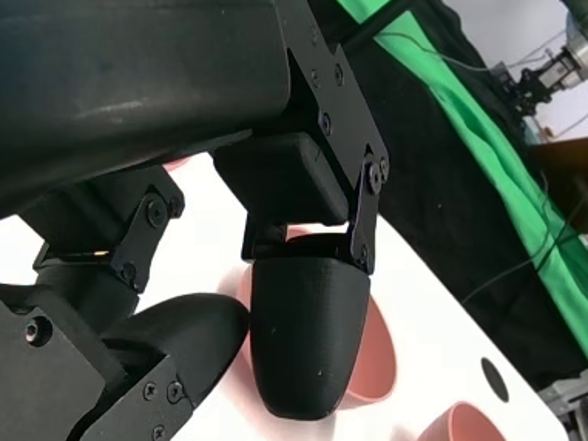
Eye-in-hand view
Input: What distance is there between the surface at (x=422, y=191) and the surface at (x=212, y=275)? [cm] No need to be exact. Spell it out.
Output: sixty-two centimetres
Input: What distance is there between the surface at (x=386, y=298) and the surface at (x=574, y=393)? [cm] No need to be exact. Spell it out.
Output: seventy-two centimetres
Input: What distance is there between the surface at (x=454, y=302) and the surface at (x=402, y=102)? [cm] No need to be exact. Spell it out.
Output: thirty-two centimetres
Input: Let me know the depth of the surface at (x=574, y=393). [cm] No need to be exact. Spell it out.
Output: one hundred ten centimetres
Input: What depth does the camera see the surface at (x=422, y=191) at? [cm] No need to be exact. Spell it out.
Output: ninety-four centimetres
